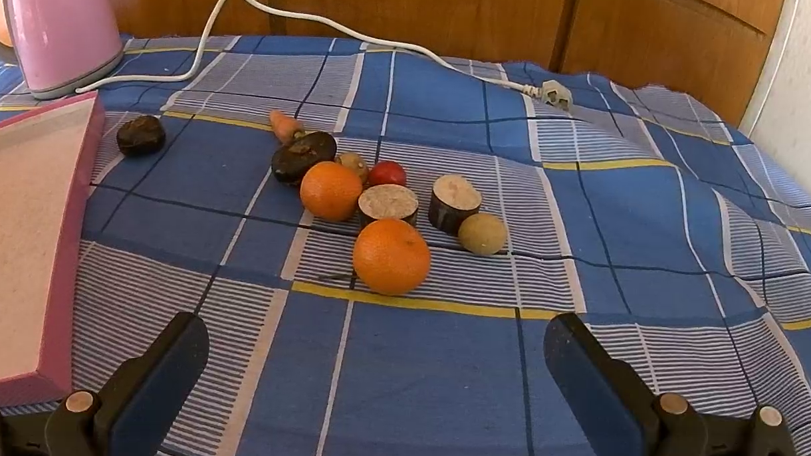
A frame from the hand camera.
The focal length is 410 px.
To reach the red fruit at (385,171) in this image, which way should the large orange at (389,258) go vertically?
up
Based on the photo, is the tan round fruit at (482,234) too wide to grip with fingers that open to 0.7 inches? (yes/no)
yes
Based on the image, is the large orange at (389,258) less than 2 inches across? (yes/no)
yes
